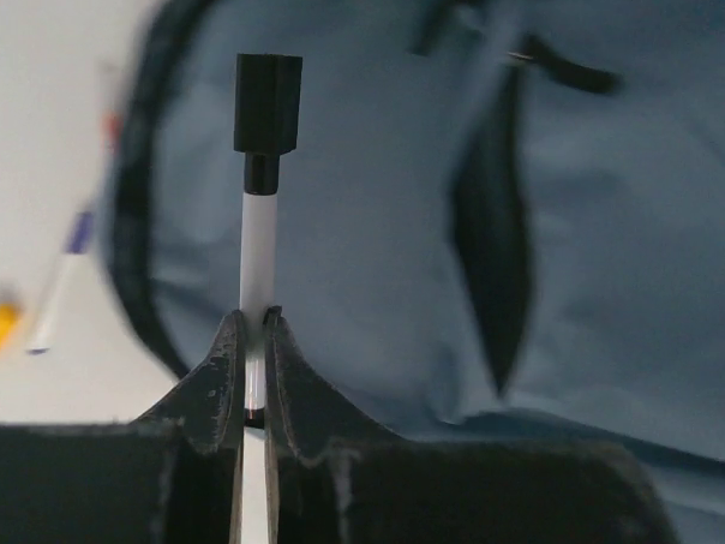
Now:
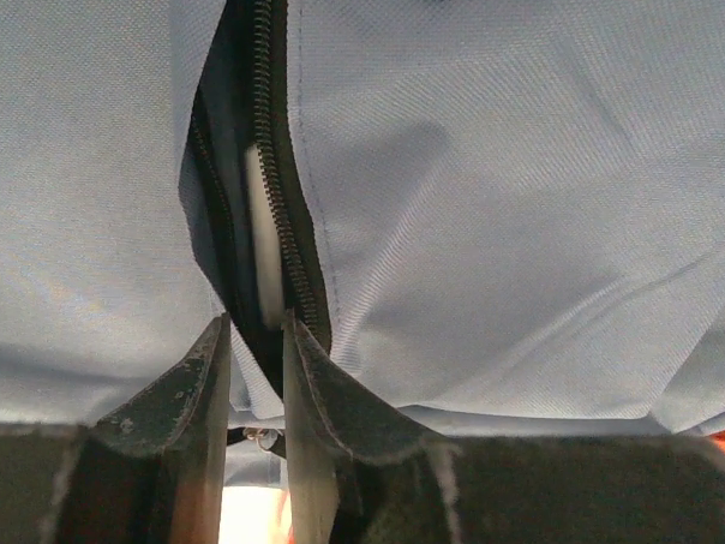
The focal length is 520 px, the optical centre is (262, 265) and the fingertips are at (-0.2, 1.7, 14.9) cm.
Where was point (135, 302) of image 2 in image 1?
[395, 296]
